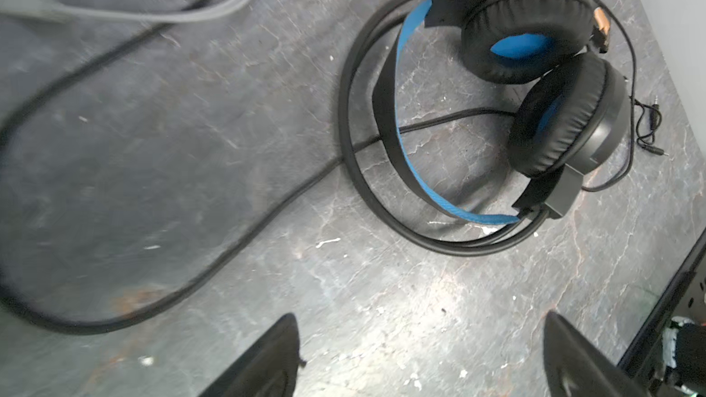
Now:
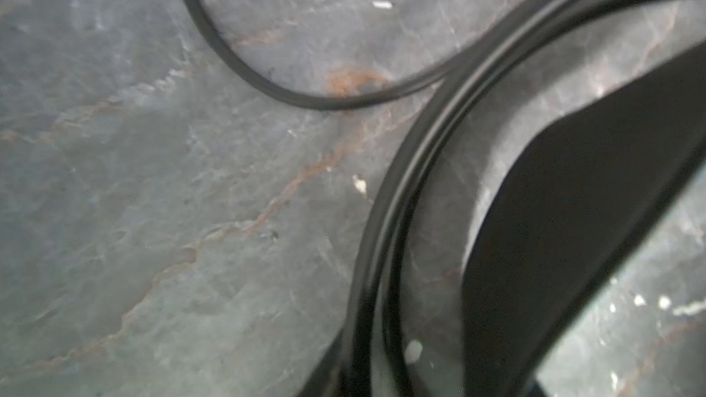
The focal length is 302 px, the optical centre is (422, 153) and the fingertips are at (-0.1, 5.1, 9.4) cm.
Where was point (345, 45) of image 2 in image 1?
[126, 278]
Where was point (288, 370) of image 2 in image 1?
out of view
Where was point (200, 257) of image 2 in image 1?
out of view
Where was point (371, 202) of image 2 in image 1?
[157, 368]
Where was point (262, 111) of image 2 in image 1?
[58, 341]
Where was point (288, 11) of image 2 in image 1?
[78, 269]
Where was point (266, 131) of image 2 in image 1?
[63, 352]
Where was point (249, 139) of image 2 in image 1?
[48, 363]
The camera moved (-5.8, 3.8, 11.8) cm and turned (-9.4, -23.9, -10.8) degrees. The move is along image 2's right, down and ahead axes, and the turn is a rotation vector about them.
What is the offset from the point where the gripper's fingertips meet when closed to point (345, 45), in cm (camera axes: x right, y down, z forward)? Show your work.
Match in image 1: (126, 278)
Lens distortion: small, but non-square pixels can throw off triangulation
Depth by eye ~ 9.3 cm
Right of the camera = (x - centre x) * depth / focal length = (345 - 422) * 9.3 / 302 = -2.4 cm
Down from the camera = (y - centre y) * depth / focal length = (45 - 153) * 9.3 / 302 = -3.3 cm
Offset = (right, down, depth) - fingertips = (-2.4, -3.3, 9.3) - (-0.1, 5.1, 9.4) = (-2.3, -8.4, -0.1) cm
Is that point where the fingertips would close? no
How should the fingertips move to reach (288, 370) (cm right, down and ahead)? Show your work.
Match in image 1: out of view, so can't triangulate
Depth by eye ~ 9.6 cm
Right of the camera ~ -4.3 cm
Down from the camera ~ 6.5 cm
Offset = (right, down, depth) - fingertips = (-4.3, 6.5, 9.6) - (-0.1, 5.1, 9.4) = (-4.2, 1.4, 0.2) cm
Is that point where the fingertips would close? maybe
